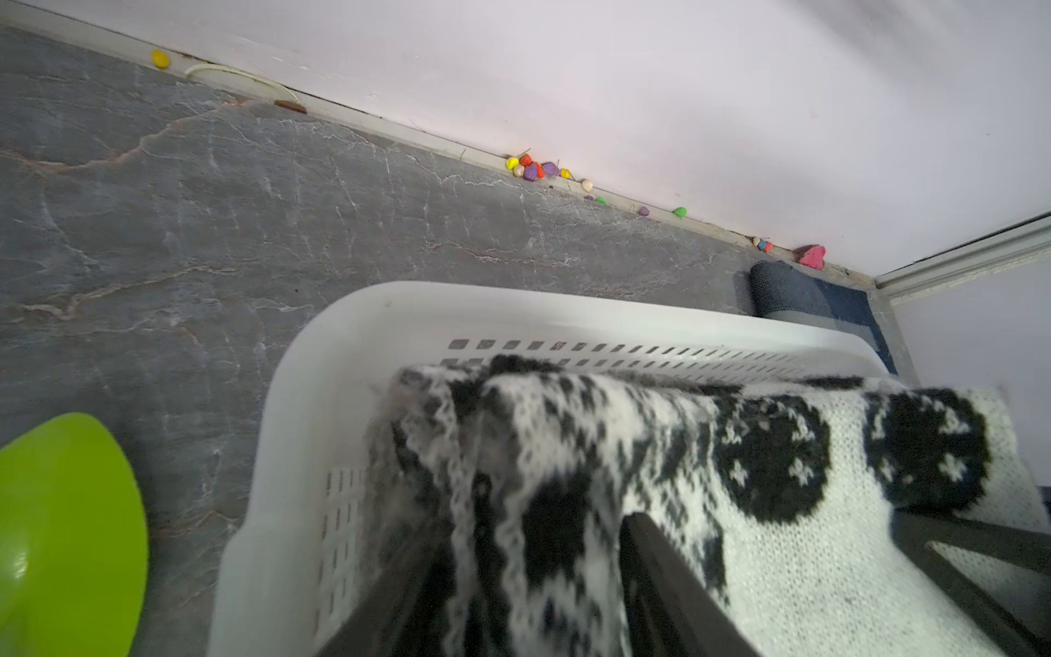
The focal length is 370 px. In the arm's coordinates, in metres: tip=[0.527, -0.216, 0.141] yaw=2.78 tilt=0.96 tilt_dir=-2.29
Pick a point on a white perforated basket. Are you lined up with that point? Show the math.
White perforated basket: at (286, 594)
Going straight down, the gripper lands at: (424, 512)
Error right in the image ≈ -0.052 m
Error up in the image ≈ -0.011 m
Image right, in the arm's axes = (cos(yaw), sin(yaw)) = (cos(2.78), sin(2.78)) = (-0.935, 0.354)
Image up, in the arm's axes = (-sin(yaw), cos(yaw)) = (-0.354, -0.935)
Move = error right × image right + error up × image up = -0.052 × (-0.935, 0.354) + (-0.011) × (-0.354, -0.935) = (0.053, -0.008) m
Target = tip + move = (0.527, -0.216) + (0.053, -0.008) = (0.580, -0.224) m
Distance to move = √(0.053² + (-0.008)²) = 0.054 m
Lined up (within 0.02 m)? 0.054 ≥ 0.02, so no
